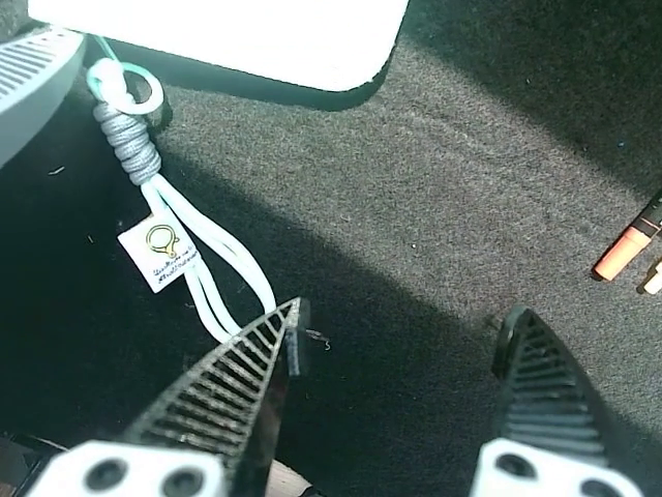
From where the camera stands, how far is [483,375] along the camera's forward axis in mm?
248

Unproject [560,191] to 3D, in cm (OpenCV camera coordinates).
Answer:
(10.4, -2.3, 21.1)

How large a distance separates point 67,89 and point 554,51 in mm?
186

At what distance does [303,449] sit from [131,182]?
0.570 feet

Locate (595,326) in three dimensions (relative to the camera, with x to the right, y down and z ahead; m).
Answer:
(0.135, 0.042, 0.237)

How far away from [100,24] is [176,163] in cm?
6.0

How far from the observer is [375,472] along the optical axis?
276mm

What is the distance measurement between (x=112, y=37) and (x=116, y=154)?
47 millimetres

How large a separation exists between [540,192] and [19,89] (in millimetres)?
203

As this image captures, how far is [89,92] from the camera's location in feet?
0.648

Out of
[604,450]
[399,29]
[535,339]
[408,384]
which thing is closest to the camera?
[604,450]

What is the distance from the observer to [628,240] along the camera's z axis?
21.7 cm

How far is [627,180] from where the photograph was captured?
0.209m

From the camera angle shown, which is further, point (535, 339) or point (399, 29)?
point (399, 29)

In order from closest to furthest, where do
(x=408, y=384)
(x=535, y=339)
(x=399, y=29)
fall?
(x=535, y=339) < (x=399, y=29) < (x=408, y=384)

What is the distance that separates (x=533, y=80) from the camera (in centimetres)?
19.4

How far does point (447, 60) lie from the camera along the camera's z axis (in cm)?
19.2

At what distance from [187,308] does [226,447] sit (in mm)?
161

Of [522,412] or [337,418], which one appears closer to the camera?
[522,412]

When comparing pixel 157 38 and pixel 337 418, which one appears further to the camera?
pixel 337 418

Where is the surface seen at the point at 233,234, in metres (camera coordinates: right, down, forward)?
(-0.044, -0.003, 0.222)

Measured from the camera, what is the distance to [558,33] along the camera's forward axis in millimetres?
188

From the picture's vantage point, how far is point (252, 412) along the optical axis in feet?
0.306
